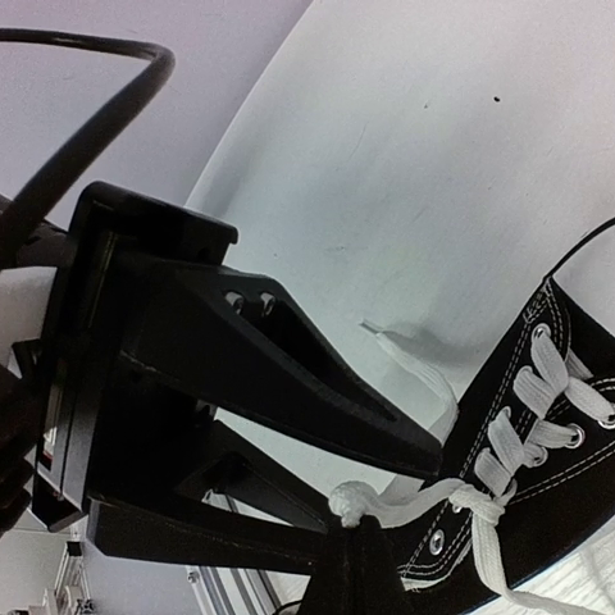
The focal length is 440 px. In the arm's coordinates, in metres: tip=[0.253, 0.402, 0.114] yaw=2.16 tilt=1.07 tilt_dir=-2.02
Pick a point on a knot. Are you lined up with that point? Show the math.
Knot: at (467, 496)
Spot straight below the gripper: (478, 510)
Offset right in the picture ≈ -0.002 m
Offset up in the picture ≈ 0.005 m
Picture right, in the arm's axes = (cos(yaw), sin(yaw)) = (cos(2.16), sin(2.16)) = (-0.556, 0.831)
Picture up, in the arm's axes = (-sin(yaw), cos(yaw)) = (-0.831, -0.556)
Move = offset right * picture right + offset up * picture up = -0.002 * (-0.556, 0.831) + 0.005 * (-0.831, -0.556) = (-0.003, -0.004) m
Goal = tip + move = (0.253, 0.402) + (-0.003, -0.004) = (0.250, 0.398) m
Distance to move = sqrt((-0.003)^2 + (-0.004)^2) = 0.005 m
Lined up (within 0.02 m)? 0.005 < 0.02, so yes
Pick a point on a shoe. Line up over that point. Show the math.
Shoe: at (590, 404)
Spot straight below the gripper: (478, 510)
Offset right in the picture ≈ 0.037 m
Offset up in the picture ≈ 0.032 m
Picture right, in the arm's axes = (cos(yaw), sin(yaw)) = (cos(2.16), sin(2.16)) = (-0.556, 0.831)
Picture up, in the arm's axes = (-sin(yaw), cos(yaw)) = (-0.831, -0.556)
Move = offset right * picture right + offset up * picture up = 0.037 * (-0.556, 0.831) + 0.032 * (-0.831, -0.556) = (-0.047, 0.013) m
Goal = tip + move = (0.253, 0.402) + (-0.047, 0.013) = (0.206, 0.415) m
Distance to move = sqrt((-0.047)^2 + 0.013^2) = 0.049 m
Lined up already (within 0.02 m)? 0.049 >= 0.02, so no
